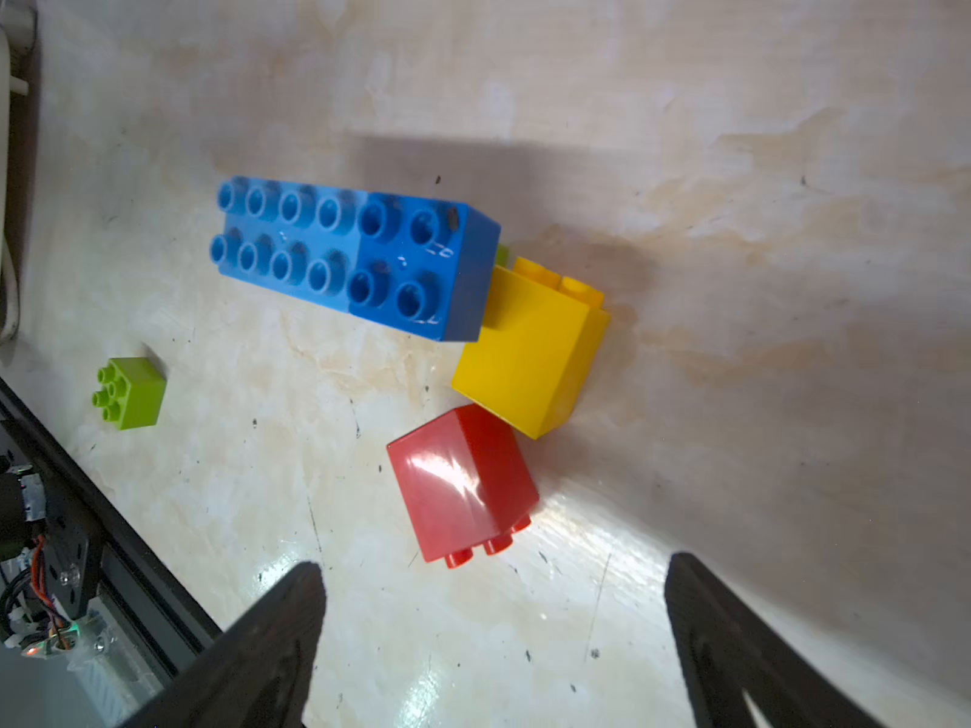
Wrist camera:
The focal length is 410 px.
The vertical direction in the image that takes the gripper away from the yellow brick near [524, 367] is down.
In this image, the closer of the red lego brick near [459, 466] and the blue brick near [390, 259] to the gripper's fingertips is the red lego brick.
